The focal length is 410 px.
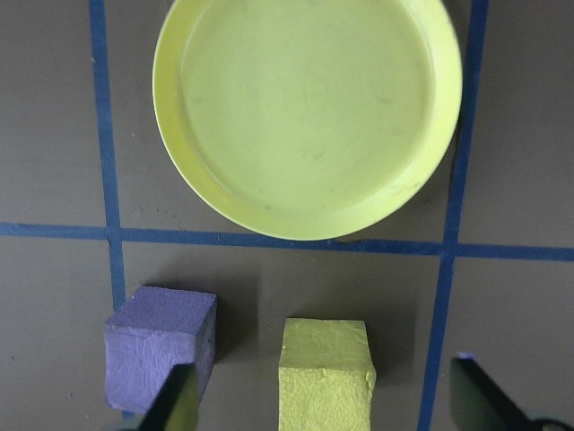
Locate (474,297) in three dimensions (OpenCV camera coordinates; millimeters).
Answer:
(132, 59, 296)

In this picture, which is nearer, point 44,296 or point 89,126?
point 89,126

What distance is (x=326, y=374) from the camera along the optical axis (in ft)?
0.811

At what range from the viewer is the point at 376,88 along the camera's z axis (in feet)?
0.854

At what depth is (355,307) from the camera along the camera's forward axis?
0.303 metres

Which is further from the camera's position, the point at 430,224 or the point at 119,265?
the point at 119,265

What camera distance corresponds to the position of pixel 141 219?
295 mm

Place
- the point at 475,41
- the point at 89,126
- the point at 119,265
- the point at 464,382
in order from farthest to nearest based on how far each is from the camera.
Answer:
the point at 119,265 > the point at 89,126 > the point at 475,41 > the point at 464,382

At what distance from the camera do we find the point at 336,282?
298 millimetres

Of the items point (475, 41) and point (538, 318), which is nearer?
point (475, 41)

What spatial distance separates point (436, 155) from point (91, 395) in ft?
1.055

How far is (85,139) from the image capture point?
0.282 metres

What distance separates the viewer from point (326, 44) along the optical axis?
0.256 m

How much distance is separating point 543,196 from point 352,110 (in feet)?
0.461

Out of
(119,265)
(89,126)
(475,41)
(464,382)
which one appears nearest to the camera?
(464,382)

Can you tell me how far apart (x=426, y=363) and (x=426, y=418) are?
0.050 meters

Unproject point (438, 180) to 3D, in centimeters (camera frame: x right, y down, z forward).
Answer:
(9.8, -2.3, 27.6)

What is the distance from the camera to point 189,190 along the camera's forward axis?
0.943 ft

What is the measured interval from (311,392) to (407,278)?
10.4 centimetres

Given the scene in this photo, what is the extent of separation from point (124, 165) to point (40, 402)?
217 mm

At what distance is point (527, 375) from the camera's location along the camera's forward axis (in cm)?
31.0

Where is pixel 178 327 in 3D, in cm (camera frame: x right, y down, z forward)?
(-6.9, 7.0, 25.7)

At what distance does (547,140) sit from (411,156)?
0.293 ft
